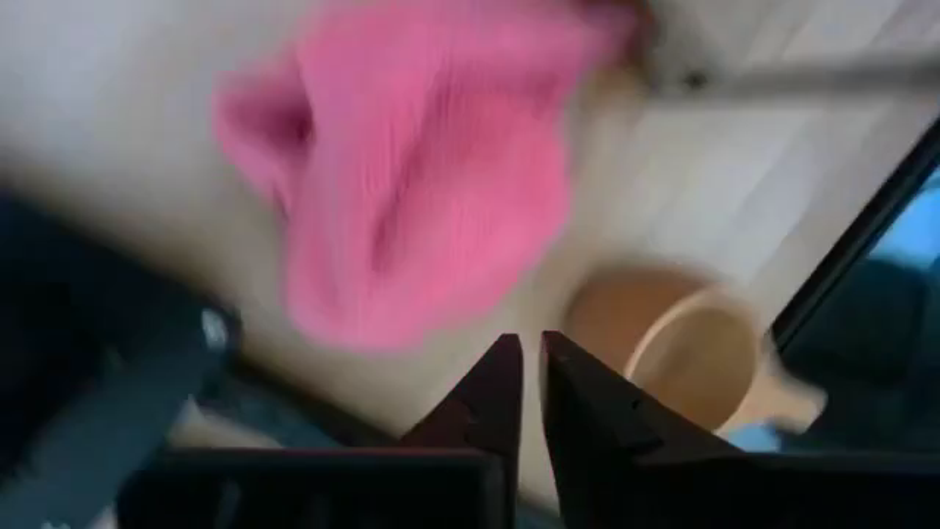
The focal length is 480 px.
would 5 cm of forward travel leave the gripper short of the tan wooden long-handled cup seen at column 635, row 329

Yes.

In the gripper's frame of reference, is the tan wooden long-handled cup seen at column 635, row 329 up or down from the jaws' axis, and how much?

Down by 5.2 cm.

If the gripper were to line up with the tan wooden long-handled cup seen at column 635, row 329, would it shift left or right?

right

